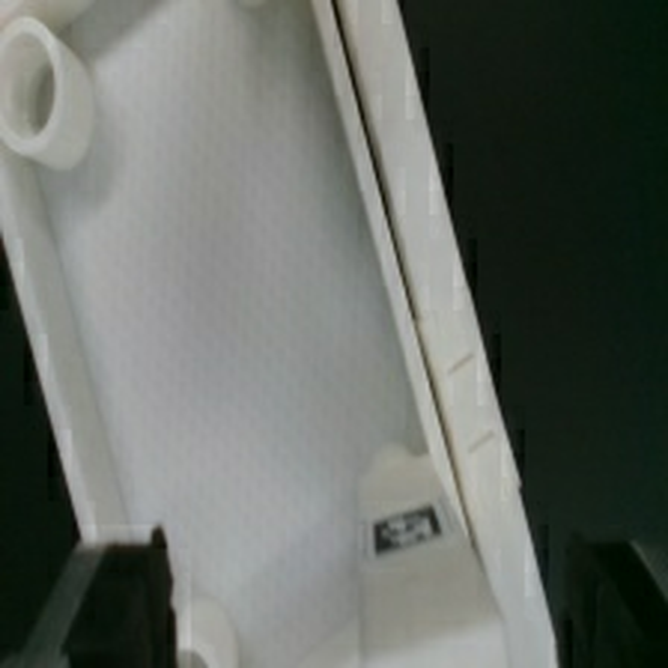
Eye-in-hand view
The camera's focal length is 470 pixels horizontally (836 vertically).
Let me know the depth of the tagged leg at 404,514. Roughly is fine.
16 centimetres

Can you tell how far the corner socket at 37,105 is from the camera? Roughly is fine.
22 centimetres

Is the panel at 240,359 less than 10 centimetres out from the lens? (yes/no)
no

Along the viewing direction, how far away is the spot at pixel 254,49? Roughly is fine.
22 centimetres

Is the spot at pixel 46,159 out past 10 centimetres from the camera? (yes/no)
yes

